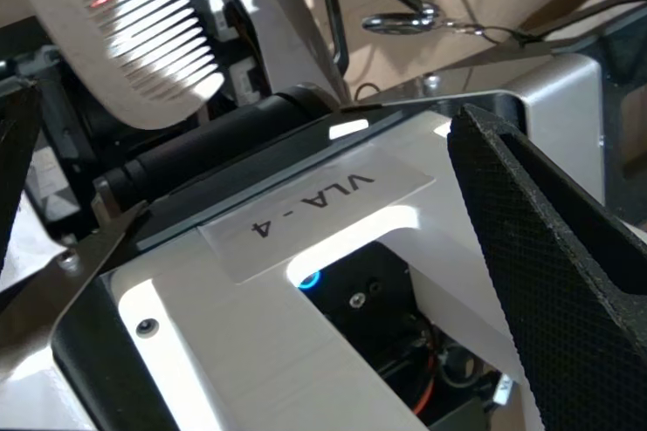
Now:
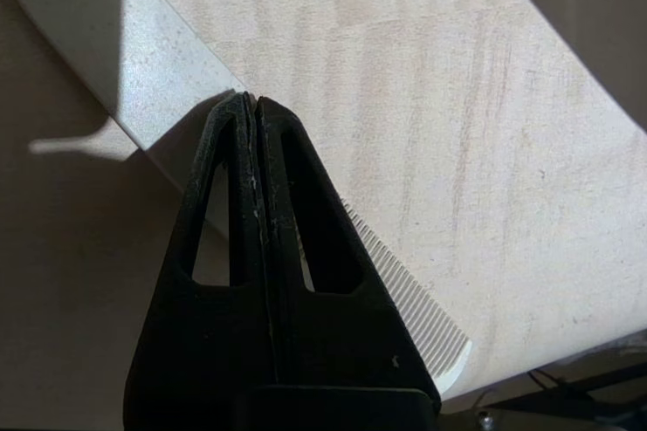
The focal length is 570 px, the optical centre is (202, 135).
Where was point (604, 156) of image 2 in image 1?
out of view
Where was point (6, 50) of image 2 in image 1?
out of view
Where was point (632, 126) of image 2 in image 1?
out of view
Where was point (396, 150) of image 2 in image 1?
out of view
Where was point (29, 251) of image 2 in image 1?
out of view
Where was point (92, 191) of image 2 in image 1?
out of view
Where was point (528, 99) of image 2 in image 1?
out of view
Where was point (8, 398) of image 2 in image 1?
out of view
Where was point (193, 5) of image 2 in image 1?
out of view
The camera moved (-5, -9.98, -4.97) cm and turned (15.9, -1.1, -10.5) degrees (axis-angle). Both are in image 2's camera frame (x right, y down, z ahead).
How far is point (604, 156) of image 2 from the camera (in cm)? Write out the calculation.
Match in image 1: out of view, so can't triangulate
Depth by eye ≈ 17.3 cm
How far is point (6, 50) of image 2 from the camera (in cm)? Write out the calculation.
Match in image 1: out of view, so can't triangulate
Depth by eye ≈ 11.2 cm
